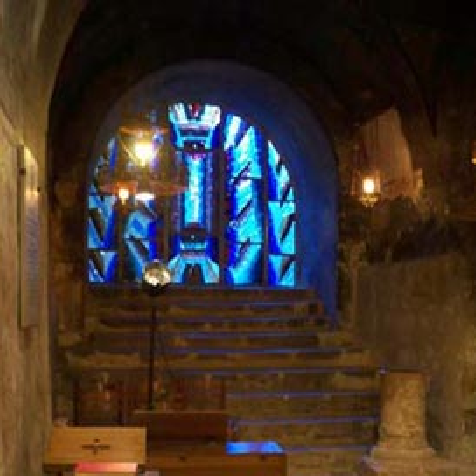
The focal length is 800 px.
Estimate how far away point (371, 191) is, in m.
7.957
